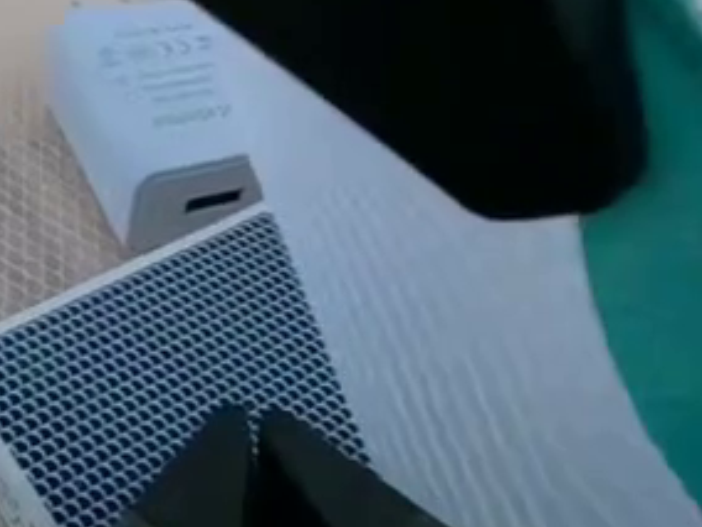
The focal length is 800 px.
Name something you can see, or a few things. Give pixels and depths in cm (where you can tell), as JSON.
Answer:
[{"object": "card deck", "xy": [132, 402], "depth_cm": 10.4}, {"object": "white charger", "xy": [149, 102]}]

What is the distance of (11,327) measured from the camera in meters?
0.102

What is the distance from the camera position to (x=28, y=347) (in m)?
0.101

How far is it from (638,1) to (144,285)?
75 mm

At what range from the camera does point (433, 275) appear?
0.151 m

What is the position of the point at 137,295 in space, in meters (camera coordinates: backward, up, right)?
(-0.115, -0.005, -0.031)

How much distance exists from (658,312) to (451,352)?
7.0cm

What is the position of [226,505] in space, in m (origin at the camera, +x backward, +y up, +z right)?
(-0.073, -0.023, -0.012)

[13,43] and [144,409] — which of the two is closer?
[144,409]

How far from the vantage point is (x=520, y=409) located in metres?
0.139

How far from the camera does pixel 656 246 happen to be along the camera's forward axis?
7.1cm

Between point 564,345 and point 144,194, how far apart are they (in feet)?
0.255

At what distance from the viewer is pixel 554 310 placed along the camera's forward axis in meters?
0.154

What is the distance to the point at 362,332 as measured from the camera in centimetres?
13.8

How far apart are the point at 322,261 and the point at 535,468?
48 millimetres

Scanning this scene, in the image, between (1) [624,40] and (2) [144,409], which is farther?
(2) [144,409]

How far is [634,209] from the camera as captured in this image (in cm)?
7.1

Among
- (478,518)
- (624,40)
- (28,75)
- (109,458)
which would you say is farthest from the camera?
(28,75)
